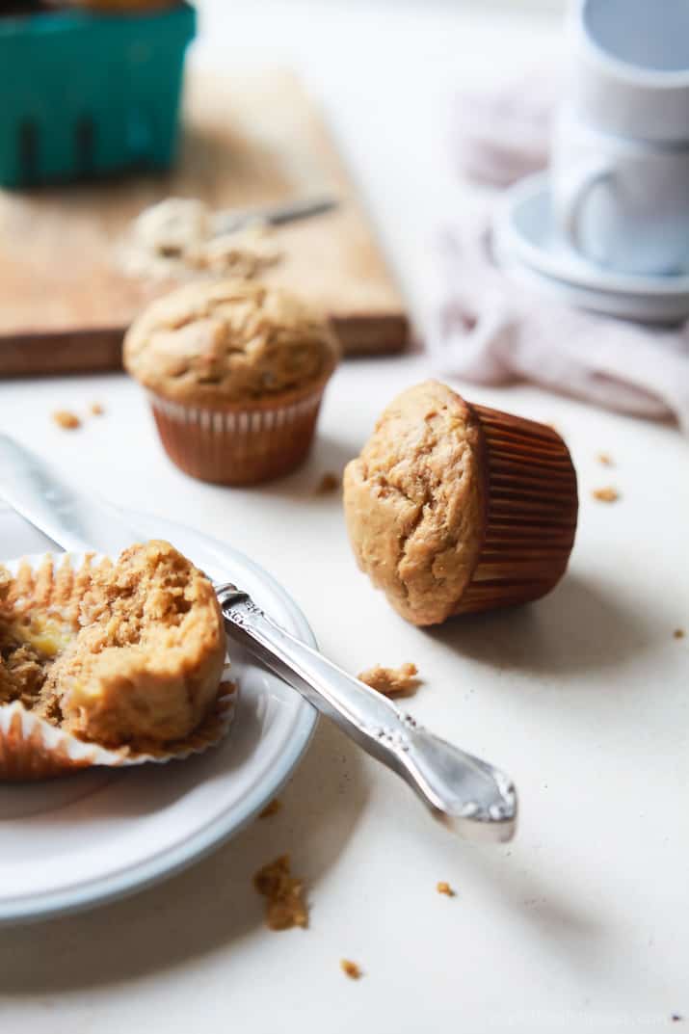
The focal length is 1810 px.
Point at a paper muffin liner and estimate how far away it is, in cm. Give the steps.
Location: (520, 513)
Edge pixels: (512, 604), (529, 420)
Apparent size = √((529 − 512)² + (604 − 420)²) = 185 px
Real size ≈ 5.3 cm
Distance from the camera = focal length × real size ÷ apparent size = 1810 × 5.3 ÷ 185 = 51.9 cm
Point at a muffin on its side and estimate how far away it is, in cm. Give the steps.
Location: (459, 507)
Edge pixels: (355, 459), (568, 556)
Apparent size = √((568 − 355)² + (556 − 459)²) = 234 px
Real size ≈ 6.6 cm
Distance from the camera = focal length × real size ÷ apparent size = 1810 × 6.6 ÷ 234 = 51.1 cm
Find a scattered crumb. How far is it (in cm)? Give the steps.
Location: (281, 894)
Edge pixels: (271, 861), (291, 926)
Apparent size = √((291 − 271)² + (926 − 861)²) = 68 px
Real size ≈ 1.7 cm
Distance from the camera = focal length × real size ÷ apparent size = 1810 × 1.7 ÷ 68 = 45.2 cm
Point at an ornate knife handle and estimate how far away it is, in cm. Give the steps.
Location: (382, 727)
Edge pixels: (216, 591), (512, 831)
Apparent size = √((512 − 216)² + (831 − 591)²) = 381 px
Real size ≈ 9.4 cm
Distance from the camera = focal length × real size ÷ apparent size = 1810 × 9.4 ÷ 381 = 44.7 cm
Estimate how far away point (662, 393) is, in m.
0.637
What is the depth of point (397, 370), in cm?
67.8
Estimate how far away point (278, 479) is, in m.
0.610
